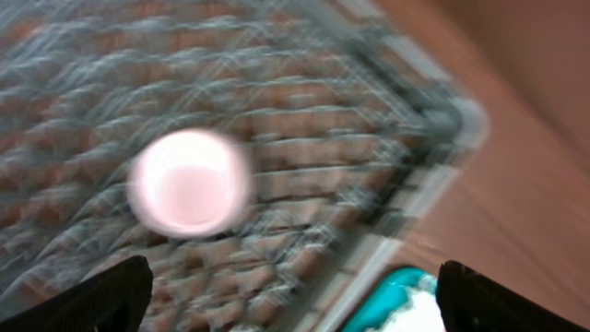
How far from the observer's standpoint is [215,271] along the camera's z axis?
14.19 inches

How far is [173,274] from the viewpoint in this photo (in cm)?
35.4

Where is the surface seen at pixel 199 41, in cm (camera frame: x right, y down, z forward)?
(-11.7, -15.3, 36.1)

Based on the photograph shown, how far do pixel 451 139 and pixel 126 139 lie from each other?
14.62 inches

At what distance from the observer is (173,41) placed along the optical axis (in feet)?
1.169

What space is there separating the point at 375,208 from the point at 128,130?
0.306 meters

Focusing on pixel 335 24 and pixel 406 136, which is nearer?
pixel 335 24

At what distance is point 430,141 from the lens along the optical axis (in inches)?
14.66

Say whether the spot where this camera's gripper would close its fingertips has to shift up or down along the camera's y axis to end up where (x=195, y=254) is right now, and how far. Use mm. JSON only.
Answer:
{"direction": "down", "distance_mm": 71}

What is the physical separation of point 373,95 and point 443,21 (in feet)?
0.562

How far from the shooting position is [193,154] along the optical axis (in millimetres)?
279

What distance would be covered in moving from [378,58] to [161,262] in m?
0.348

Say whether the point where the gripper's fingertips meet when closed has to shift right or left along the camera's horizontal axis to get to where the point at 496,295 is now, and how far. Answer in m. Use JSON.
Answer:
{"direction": "right", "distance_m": 0.048}

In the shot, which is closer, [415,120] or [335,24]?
[335,24]

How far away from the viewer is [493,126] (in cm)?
43.6

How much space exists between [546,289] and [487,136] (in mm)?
243

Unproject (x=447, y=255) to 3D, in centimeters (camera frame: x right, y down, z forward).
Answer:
(21.2, 12.4, 41.6)

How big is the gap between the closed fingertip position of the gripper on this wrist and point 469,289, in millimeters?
50

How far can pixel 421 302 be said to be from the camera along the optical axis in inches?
14.69

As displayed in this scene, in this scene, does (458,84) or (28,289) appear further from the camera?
(458,84)

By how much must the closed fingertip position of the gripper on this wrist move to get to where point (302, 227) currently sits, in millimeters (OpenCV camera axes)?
(10, 42, 281)

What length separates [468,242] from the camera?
0.422m

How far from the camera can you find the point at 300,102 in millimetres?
381

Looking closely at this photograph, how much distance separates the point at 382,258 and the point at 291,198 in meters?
0.131

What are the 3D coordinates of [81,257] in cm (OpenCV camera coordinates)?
(-24.2, 10.2, 33.4)
